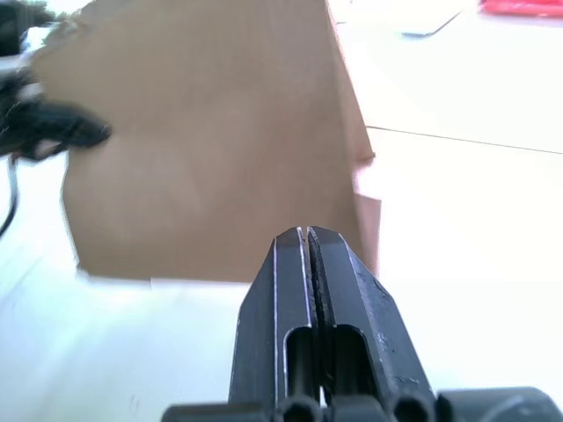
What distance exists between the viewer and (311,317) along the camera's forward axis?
0.211 ft

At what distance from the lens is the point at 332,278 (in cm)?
7.0

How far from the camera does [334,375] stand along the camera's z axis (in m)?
0.062

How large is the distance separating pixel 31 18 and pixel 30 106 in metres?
0.055

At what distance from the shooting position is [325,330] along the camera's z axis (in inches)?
2.49

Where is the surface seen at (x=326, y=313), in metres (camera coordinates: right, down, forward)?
(0.009, 0.019, 0.065)

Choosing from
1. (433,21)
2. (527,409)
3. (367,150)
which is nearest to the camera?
(527,409)

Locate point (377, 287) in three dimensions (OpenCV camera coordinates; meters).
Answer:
(0.021, 0.016, 0.071)

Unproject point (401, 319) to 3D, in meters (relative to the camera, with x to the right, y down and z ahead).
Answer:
(0.024, 0.021, 0.065)

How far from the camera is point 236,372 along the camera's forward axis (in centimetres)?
6.2

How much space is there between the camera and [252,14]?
136mm

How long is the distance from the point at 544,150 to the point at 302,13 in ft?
0.767

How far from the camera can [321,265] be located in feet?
0.242

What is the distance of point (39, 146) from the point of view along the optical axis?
231 millimetres

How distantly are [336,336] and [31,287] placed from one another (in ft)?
1.127

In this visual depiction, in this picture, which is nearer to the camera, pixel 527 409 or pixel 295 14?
pixel 527 409

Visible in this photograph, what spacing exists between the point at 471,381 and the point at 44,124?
0.939ft

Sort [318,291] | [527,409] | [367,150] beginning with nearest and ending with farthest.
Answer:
[527,409]
[318,291]
[367,150]

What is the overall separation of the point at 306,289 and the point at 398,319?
0.059 feet

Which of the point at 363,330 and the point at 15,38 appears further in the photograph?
the point at 15,38

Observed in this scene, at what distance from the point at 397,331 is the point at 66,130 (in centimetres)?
22.3

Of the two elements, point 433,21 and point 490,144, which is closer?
point 490,144

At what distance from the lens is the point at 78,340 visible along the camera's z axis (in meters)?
0.255
